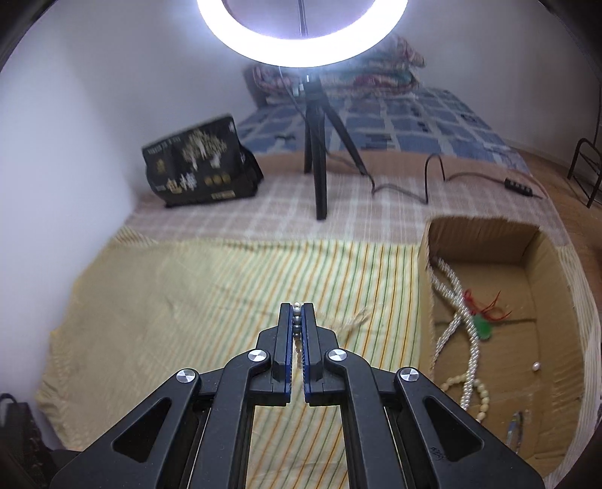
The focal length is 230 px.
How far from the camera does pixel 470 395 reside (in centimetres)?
12.5

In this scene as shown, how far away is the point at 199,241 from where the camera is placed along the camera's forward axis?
0.345 meters

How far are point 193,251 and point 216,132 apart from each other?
0.650 feet

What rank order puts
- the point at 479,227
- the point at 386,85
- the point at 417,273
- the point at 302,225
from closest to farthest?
the point at 479,227 → the point at 417,273 → the point at 302,225 → the point at 386,85

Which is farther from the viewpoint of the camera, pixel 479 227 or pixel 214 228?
pixel 214 228

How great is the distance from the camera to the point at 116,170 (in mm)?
422

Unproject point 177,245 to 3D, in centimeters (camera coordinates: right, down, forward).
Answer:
(-19.7, -0.8, 34.8)

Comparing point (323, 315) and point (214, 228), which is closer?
point (323, 315)

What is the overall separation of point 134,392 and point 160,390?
9.90 inches

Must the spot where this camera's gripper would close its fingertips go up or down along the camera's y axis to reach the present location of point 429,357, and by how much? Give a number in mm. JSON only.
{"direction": "down", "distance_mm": 36}

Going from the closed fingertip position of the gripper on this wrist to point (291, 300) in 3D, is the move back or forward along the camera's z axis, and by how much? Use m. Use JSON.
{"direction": "forward", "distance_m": 0.118}

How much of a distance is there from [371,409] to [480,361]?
193 mm

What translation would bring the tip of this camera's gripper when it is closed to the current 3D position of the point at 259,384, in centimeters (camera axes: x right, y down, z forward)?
(-1.4, 0.9, -6.1)

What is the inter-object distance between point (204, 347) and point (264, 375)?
190 mm

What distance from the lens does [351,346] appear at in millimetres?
200

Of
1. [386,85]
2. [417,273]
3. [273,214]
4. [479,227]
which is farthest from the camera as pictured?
[386,85]

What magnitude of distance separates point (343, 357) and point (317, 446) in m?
0.144

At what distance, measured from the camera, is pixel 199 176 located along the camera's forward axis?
384mm

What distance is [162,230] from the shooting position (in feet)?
1.302

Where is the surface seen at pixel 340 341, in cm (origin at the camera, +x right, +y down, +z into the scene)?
(4.2, 8.7, 20.6)

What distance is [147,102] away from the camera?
17.55 inches

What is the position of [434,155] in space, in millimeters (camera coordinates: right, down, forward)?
(282, -195, 387)

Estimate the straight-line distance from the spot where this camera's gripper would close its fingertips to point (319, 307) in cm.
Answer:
11.0

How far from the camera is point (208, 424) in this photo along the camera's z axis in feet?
0.144

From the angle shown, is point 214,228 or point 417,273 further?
point 214,228

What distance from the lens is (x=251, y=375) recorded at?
6.9 cm

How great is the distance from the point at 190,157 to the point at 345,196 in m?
0.283
